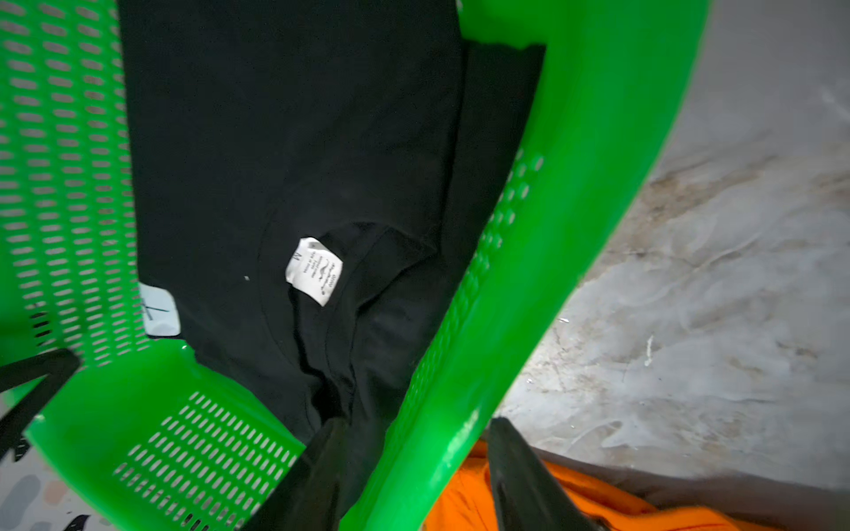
how much further forward from the jaw tips to the cloth seen at (465,509) about 5.5 centimetres
Looking at the image, is the cloth seen at (465,509) situated on the gripper's left or right? right
